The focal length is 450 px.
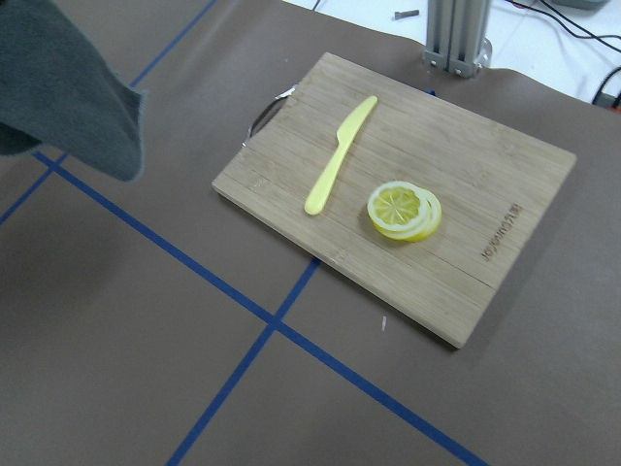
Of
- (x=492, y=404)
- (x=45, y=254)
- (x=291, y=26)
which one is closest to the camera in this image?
(x=492, y=404)

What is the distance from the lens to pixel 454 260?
44.3 centimetres

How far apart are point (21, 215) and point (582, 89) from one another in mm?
790

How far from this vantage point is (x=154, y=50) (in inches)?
27.24

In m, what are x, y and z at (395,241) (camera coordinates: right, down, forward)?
(0.087, 0.010, 0.464)

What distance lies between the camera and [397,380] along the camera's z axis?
1.370 feet

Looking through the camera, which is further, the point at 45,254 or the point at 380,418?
the point at 45,254

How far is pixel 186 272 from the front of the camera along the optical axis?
1.671 feet

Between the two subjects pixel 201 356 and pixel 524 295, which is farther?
pixel 201 356

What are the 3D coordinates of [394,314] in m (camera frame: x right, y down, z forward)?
(0.082, 0.082, 0.447)

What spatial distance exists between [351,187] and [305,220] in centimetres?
6.4

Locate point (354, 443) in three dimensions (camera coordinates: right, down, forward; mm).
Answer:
(38, 189, 401)

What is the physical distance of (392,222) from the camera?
45.3 cm

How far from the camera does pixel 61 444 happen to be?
448 millimetres

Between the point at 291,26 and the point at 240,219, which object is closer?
the point at 240,219

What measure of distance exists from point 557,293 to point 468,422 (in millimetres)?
149

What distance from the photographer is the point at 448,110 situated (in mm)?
525

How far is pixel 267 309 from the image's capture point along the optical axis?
0.472 metres

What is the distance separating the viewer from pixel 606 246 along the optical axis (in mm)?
435

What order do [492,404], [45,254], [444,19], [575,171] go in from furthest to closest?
[45,254] → [444,19] → [575,171] → [492,404]

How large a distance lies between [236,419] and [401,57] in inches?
18.86

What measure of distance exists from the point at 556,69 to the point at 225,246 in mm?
549

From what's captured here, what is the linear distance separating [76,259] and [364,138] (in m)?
0.377
